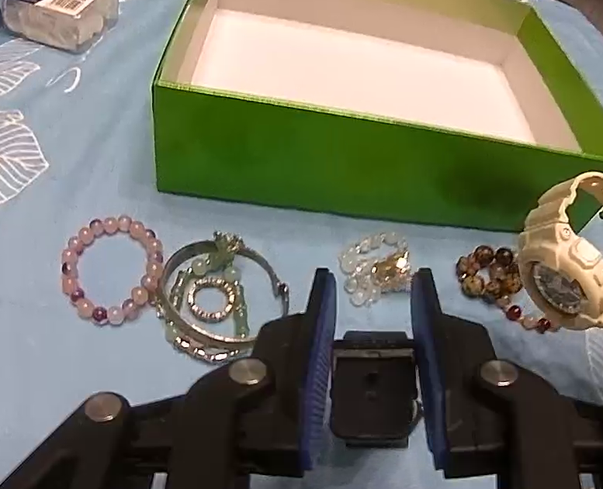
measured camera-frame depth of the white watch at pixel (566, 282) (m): 0.153
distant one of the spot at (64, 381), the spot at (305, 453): spot at (64, 381)
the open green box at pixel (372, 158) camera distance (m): 0.229
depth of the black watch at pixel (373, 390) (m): 0.107
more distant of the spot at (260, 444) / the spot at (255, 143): spot at (255, 143)
